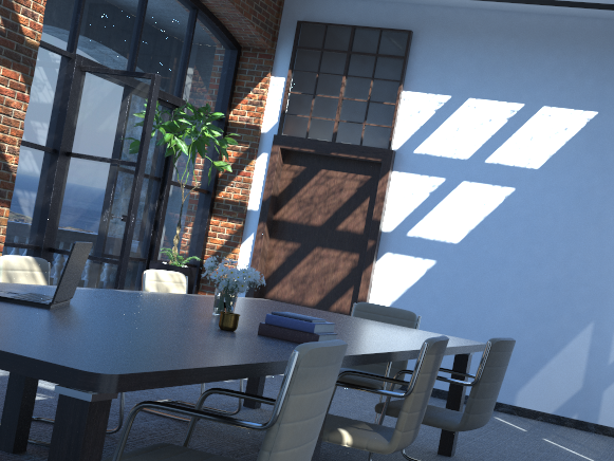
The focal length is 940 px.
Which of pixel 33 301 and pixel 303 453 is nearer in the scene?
pixel 303 453

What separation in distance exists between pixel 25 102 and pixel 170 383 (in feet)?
16.1

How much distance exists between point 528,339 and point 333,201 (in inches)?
102

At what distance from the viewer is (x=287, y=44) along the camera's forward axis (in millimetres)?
10465

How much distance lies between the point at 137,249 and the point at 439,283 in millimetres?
3061

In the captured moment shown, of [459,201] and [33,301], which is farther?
[459,201]

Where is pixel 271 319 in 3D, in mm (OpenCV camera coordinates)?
(-159, 399, 4189)

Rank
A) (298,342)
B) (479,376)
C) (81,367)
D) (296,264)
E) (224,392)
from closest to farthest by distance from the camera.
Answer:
(81,367), (224,392), (298,342), (479,376), (296,264)

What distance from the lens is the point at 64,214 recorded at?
8213mm

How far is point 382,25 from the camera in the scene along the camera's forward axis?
395 inches

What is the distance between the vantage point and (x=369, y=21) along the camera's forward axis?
10101mm

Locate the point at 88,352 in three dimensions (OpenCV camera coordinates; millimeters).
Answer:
(-636, 357, 2775)

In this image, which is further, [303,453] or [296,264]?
[296,264]

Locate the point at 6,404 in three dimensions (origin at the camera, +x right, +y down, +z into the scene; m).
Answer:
(-1.46, 0.85, 4.67)

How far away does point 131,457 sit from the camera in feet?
10.8

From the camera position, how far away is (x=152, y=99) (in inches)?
312

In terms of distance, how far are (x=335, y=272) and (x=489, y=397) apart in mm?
4674

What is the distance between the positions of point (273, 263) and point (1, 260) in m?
5.49

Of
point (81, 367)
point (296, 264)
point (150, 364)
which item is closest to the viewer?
point (81, 367)

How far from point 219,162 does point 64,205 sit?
185 centimetres

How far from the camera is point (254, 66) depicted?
34.6 feet

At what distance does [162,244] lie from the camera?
9917mm

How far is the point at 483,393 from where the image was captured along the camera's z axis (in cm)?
536
